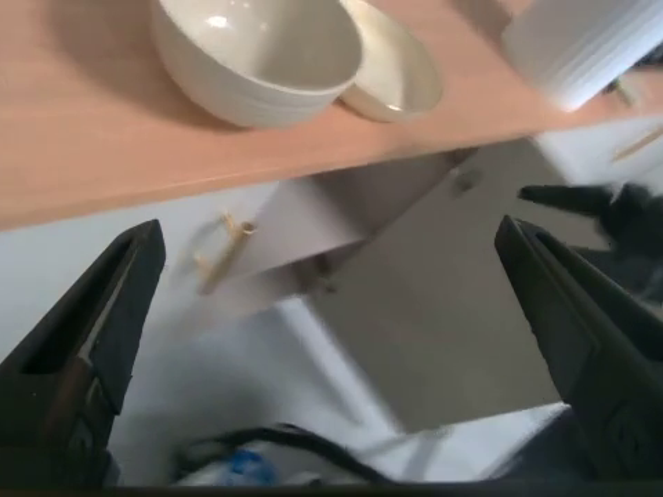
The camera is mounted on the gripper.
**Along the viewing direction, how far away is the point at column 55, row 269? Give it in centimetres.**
38.8 cm.

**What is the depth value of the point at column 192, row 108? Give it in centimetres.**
26.8 cm.

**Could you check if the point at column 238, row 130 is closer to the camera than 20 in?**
Yes.

